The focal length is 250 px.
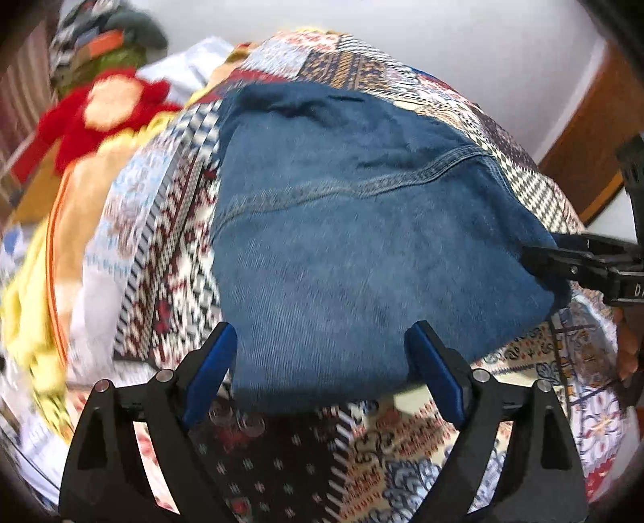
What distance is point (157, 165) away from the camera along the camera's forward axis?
0.584ft

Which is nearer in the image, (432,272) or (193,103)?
(432,272)

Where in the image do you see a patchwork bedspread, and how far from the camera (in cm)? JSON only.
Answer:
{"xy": [403, 463], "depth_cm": 10.6}

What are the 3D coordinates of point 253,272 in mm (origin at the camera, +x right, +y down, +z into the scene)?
(-36, 7, 125)

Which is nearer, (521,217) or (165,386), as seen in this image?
(165,386)

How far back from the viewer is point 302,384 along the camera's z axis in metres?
0.101

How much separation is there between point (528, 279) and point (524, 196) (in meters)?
0.325

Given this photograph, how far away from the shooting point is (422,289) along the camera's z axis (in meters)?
0.115

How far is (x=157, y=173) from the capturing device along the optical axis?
17.6 cm

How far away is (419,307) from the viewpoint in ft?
0.359

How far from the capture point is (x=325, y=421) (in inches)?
5.52

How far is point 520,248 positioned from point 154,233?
270mm

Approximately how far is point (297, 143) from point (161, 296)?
0.175 m

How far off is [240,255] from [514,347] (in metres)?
0.199

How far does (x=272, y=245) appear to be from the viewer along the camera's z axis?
5.18 inches

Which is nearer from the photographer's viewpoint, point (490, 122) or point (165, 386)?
point (165, 386)

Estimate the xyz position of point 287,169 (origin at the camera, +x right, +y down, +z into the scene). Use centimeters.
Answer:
(-2.4, -6.3, 16.5)

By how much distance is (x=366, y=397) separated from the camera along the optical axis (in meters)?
0.103
